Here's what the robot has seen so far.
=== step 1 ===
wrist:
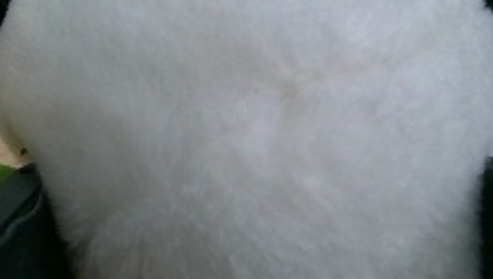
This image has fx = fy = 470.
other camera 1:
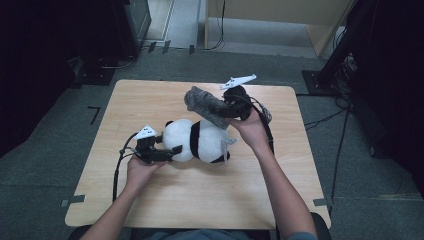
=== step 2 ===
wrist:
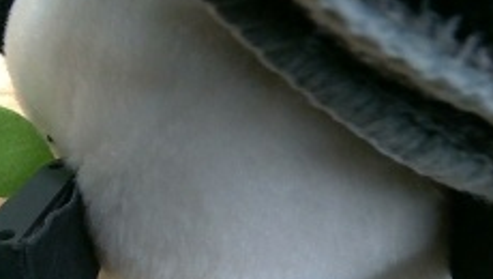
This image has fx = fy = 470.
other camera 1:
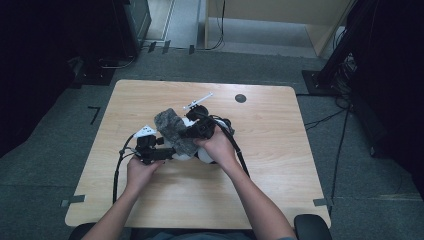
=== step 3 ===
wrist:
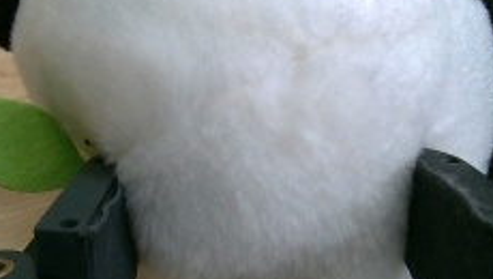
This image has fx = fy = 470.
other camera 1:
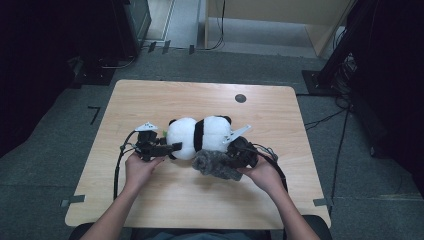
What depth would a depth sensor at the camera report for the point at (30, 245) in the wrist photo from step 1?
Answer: 7.2 cm, roughly.
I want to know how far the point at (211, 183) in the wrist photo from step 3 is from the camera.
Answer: It's about 8.0 cm away.
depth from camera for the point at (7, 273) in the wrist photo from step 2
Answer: Depth: 6.4 cm.
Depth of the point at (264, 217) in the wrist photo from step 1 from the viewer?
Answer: Its depth is about 7.0 cm.
